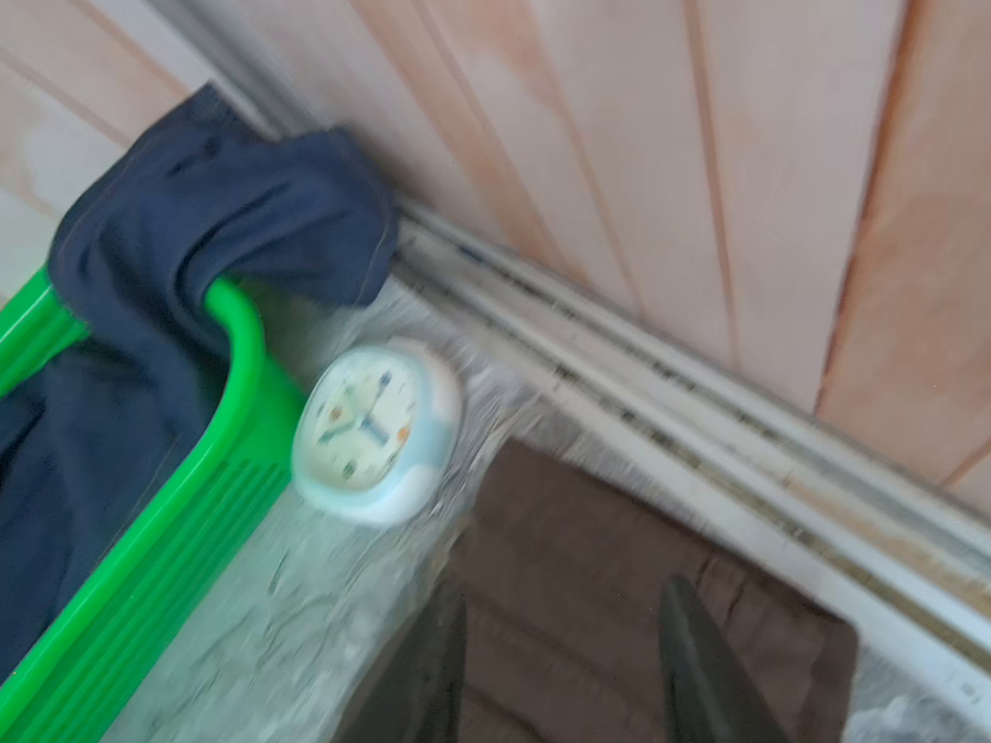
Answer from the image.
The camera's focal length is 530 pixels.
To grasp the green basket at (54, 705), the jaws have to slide left.
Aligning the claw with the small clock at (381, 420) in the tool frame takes 100 millimetres to the left and 109 millimetres down.
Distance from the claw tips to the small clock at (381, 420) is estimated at 240 millimetres.
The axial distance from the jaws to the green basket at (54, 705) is 94 millimetres.
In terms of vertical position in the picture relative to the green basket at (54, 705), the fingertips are further up.
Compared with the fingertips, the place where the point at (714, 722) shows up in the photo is lower.
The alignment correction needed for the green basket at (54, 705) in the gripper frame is 252 millimetres to the left and 204 millimetres down.
